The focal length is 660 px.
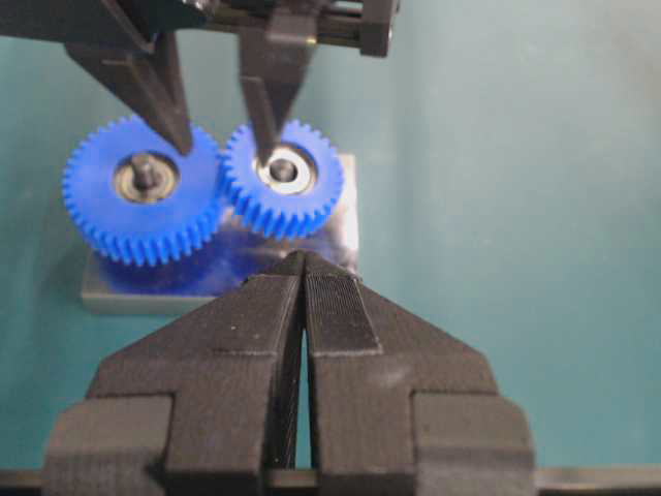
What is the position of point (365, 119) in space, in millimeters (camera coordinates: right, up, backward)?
(32, 85, -447)

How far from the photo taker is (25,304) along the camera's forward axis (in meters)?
0.37

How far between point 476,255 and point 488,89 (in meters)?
0.14

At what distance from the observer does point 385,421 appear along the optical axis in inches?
3.03

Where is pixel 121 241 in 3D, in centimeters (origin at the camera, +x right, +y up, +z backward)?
(-9.4, 0.1, -31.4)

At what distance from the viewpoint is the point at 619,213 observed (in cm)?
41.9

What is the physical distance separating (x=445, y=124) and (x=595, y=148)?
0.10 metres

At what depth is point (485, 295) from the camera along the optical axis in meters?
0.39

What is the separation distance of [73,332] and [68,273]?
0.122 feet

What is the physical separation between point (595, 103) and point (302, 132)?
0.790ft

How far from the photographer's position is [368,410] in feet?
0.26

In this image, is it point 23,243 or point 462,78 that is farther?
point 462,78

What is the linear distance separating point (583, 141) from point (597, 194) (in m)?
0.04

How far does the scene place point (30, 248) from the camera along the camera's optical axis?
1.263 feet

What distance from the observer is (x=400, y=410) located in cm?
7.8

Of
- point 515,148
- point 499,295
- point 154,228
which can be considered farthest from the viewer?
point 515,148

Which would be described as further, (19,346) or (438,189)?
(438,189)

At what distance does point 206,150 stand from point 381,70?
180 millimetres

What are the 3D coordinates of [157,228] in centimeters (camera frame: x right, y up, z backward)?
(-7.8, 0.7, -31.8)

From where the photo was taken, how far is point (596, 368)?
367mm

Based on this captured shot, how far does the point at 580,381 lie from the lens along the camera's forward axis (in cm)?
36.2

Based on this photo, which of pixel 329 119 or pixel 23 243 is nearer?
pixel 23 243

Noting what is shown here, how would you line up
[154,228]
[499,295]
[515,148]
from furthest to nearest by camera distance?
[515,148], [499,295], [154,228]
